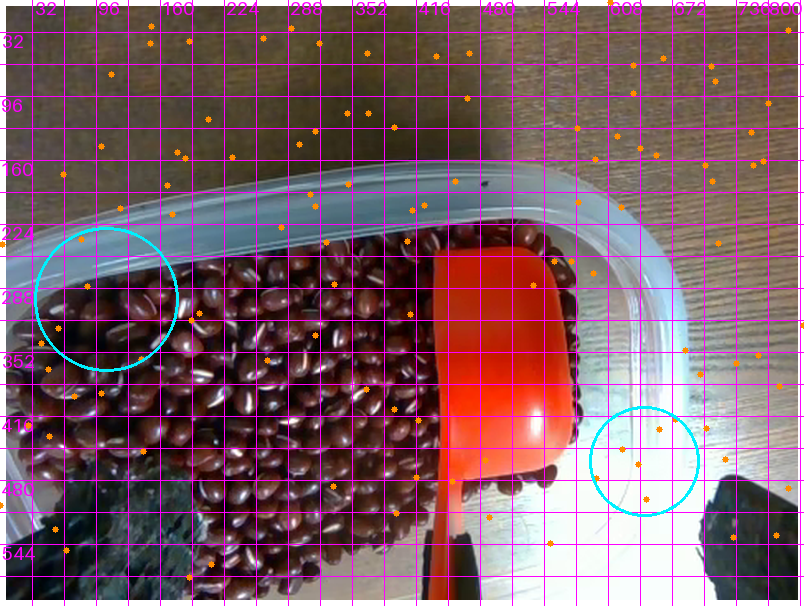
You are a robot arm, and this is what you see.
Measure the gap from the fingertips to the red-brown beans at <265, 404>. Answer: 6.2cm away.
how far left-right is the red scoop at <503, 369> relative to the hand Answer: Probably 1.0cm to the right.
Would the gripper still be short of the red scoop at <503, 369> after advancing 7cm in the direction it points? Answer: no
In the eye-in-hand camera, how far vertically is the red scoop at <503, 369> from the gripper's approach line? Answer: Around 0.7cm up, I think.
